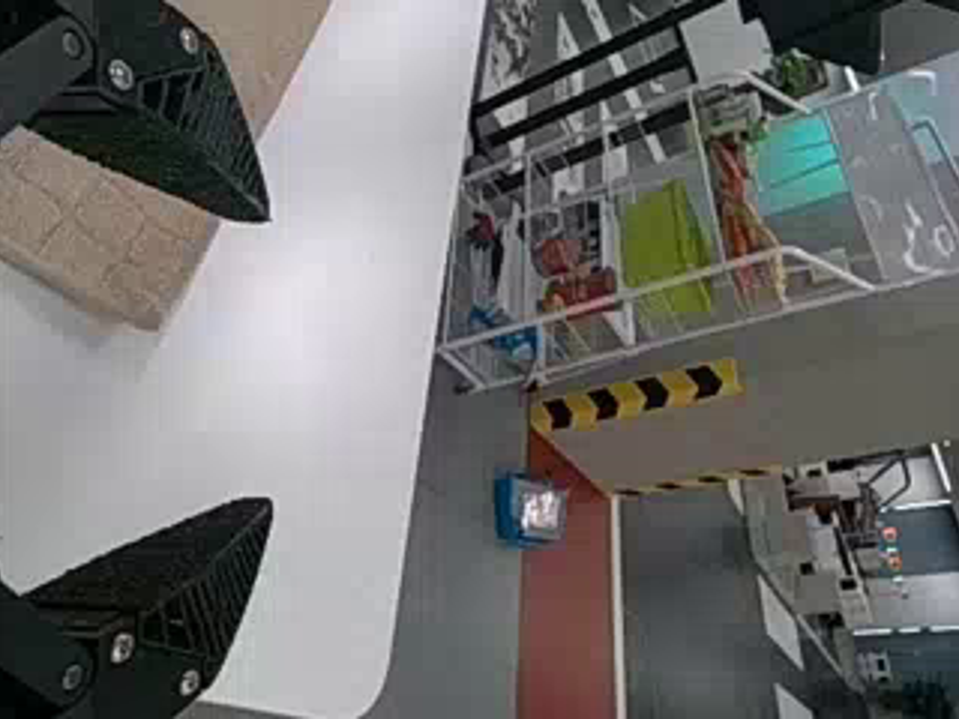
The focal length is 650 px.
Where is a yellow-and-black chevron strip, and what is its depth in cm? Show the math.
Position in the image: (675, 387)
Opposite edges: (531, 420), (739, 375)
Size in the image = √((739 - 531)² + (420 - 375)²) = 213 px
Real size ≈ 81.0 cm
Depth = focal length · real size / size in the image = 650 · 81.0 / 213 = 247.2 cm
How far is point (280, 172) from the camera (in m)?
0.448
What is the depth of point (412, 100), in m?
0.642
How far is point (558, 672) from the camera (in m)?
2.346
